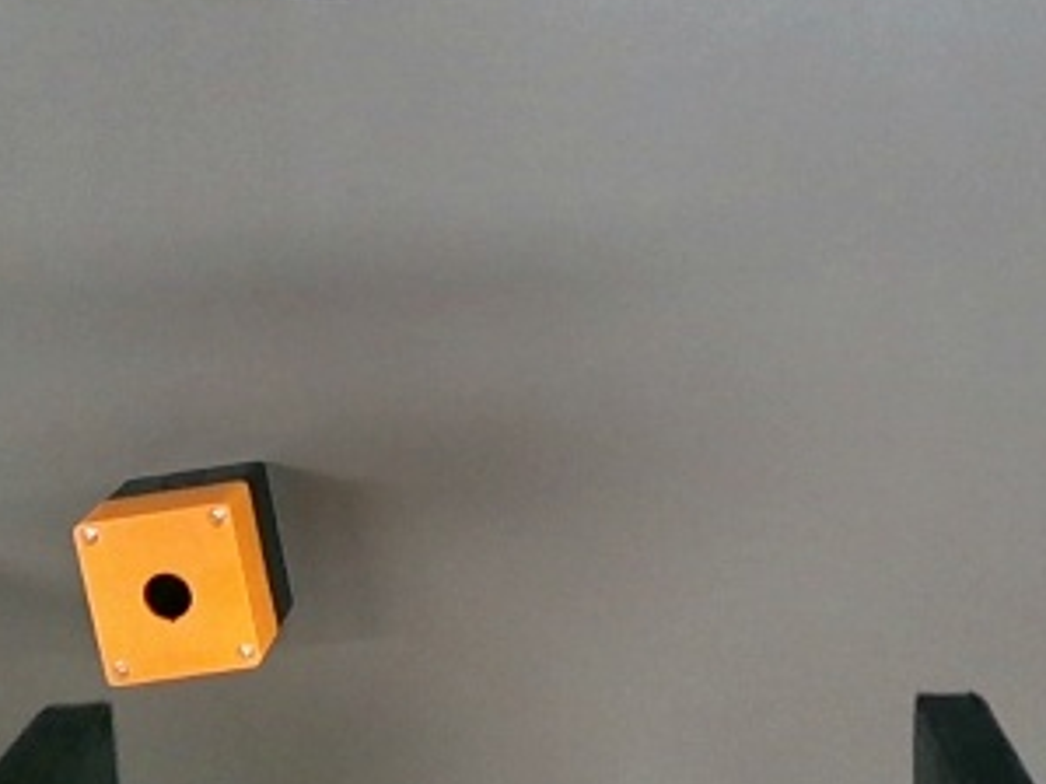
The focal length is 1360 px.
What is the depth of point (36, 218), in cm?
64.7
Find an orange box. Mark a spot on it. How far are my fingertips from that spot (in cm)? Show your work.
Where the fingertips would meet: pixel (517, 722), depth ≈ 16.4 cm
Orange box: pixel (183, 565), depth ≈ 60.4 cm
Forward = object depth − fingertip depth = 60.4 − 16.4 = 44.0 cm
Right of the fingertips ≈ -17.8 cm
Down from the fingertips ≈ 9.0 cm
Distance = √(forward² + right² + down²) = √(44.0² + (-17.8)² + 9.0²) = 48.3 cm
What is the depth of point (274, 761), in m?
0.68
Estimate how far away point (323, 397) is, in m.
0.66
